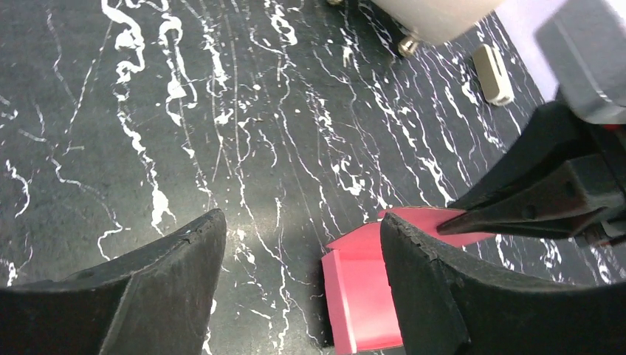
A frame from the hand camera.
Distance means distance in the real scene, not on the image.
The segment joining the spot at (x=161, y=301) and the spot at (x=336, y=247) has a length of 198 mm.
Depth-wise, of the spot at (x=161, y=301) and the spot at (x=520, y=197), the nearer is the spot at (x=161, y=301).
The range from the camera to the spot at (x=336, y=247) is 271 mm.
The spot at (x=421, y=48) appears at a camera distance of 493 mm.
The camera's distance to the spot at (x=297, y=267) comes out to 282 mm.
